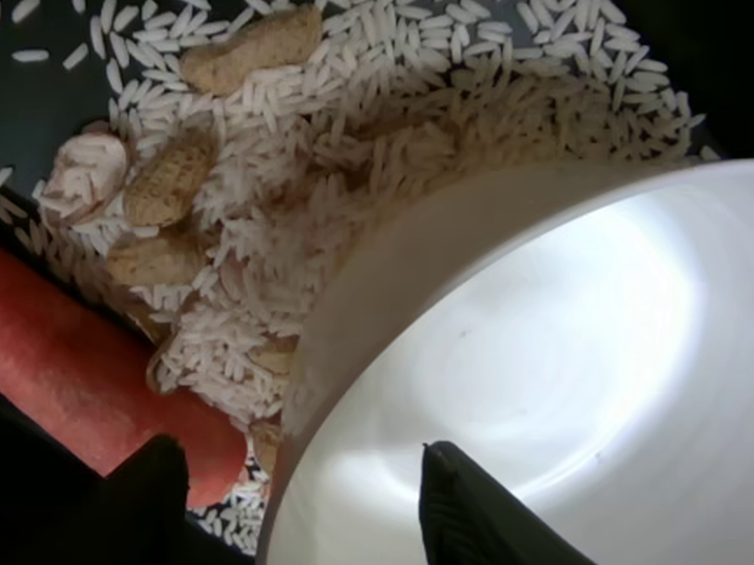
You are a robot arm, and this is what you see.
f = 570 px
Prompt: Compared with panning right, does panning the camera left carry more or less chance of the orange carrot blocking the middle of the view? Return JSON.
Response: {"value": "more"}

Prompt: If the gripper visits the orange carrot and then comes home, is the outward part of the trip rightward as seen from the wrist camera? Return JSON.
Response: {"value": "no"}

